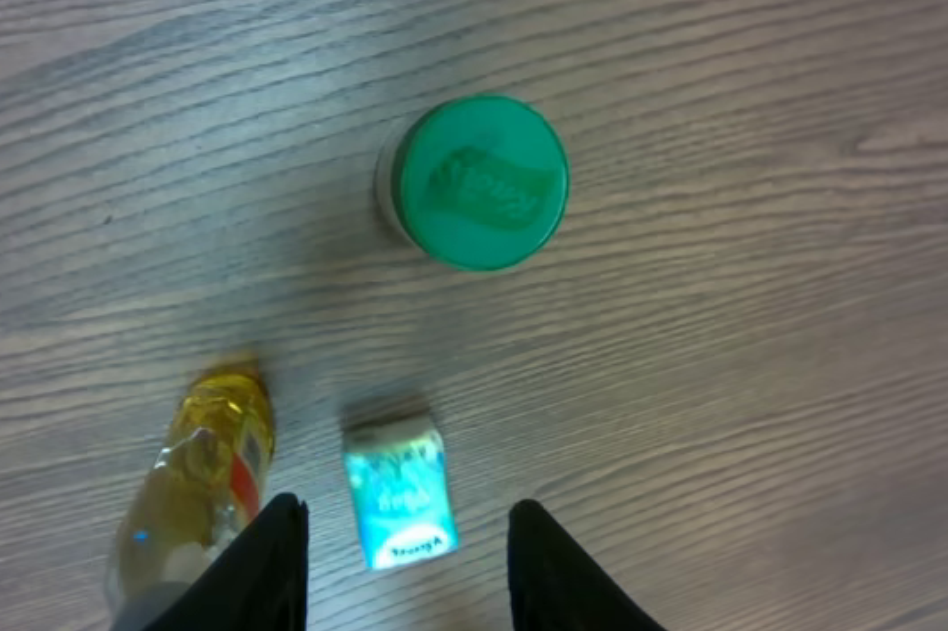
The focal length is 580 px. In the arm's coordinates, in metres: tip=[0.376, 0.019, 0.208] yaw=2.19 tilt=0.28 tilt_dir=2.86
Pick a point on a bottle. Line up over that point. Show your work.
Bottle: pixel (193, 507)
Where the gripper would land: (335, 278)
Gap right in the picture ~ -0.057 m
Gap up in the picture ~ -0.055 m
Picture right, in the arm's axes = (cos(yaw), sin(yaw)) = (cos(2.19), sin(2.19)) = (-0.580, 0.814)
Picture up, in the arm's axes = (-sin(yaw), cos(yaw)) = (-0.814, -0.580)
Move = gap right * picture right + gap up * picture up = -0.057 * (-0.580, 0.814) + (-0.055) * (-0.814, -0.580) = (0.078, -0.014) m
Target = tip + move = (0.376, 0.019) + (0.078, -0.014) = (0.454, 0.005) m
Distance to move = sqrt(0.078**2 + (-0.014)**2) = 0.079 m
Already lined up (within 0.02 m)? 0.079 >= 0.02, so no
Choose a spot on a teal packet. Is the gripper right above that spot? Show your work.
Teal packet: pixel (391, 451)
Where the gripper would land: (335, 278)
Gap right in the picture ~ 0.024 m
Gap up in the picture ~ -0.087 m
Picture right, in the arm's axes = (cos(yaw), sin(yaw)) = (cos(2.19), sin(2.19)) = (-0.580, 0.814)
Picture up, in the arm's axes = (-sin(yaw), cos(yaw)) = (-0.814, -0.580)
Move = gap right * picture right + gap up * picture up = 0.024 * (-0.580, 0.814) + (-0.087) * (-0.814, -0.580) = (0.057, 0.070) m
Target = tip + move = (0.376, 0.019) + (0.057, 0.070) = (0.433, 0.089) m
Distance to move = sqrt(0.057**2 + 0.070**2) = 0.090 m
Lined up (within 0.02 m)? 0.090 >= 0.02, so no
